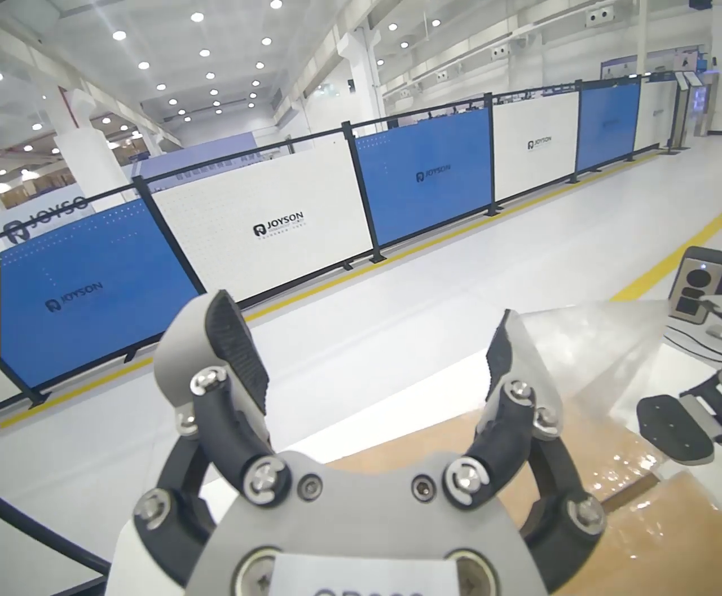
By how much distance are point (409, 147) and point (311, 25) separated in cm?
592.7

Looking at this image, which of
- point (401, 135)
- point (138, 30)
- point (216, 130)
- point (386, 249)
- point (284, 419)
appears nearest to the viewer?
point (284, 419)

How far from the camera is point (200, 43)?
521.7cm

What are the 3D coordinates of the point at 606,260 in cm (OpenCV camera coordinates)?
(162.5, -26.0, 176.2)

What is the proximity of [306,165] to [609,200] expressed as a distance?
2959 millimetres

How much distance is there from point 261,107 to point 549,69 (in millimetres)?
7376

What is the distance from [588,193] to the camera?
111.62 inches

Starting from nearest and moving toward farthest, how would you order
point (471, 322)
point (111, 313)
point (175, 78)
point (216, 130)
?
point (471, 322) < point (111, 313) < point (175, 78) < point (216, 130)

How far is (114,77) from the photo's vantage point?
5271 millimetres

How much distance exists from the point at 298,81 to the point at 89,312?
7857mm

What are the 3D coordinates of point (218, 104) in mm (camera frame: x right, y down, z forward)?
(-4147, -5378, 7148)

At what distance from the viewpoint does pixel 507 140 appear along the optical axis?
2.641 meters

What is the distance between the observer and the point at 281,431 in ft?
3.994

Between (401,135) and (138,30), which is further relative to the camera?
(138,30)

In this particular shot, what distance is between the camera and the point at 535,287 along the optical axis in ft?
5.567

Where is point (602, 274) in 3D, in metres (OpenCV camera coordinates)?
(1.492, -0.152, 1.647)

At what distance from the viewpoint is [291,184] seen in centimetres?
204.4

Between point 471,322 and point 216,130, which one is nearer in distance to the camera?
point 471,322

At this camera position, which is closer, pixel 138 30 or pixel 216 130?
pixel 138 30

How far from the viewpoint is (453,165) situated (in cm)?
254.4

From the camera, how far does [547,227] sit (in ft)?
7.800

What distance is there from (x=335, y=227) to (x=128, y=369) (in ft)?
6.344

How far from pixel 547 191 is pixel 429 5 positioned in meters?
5.425
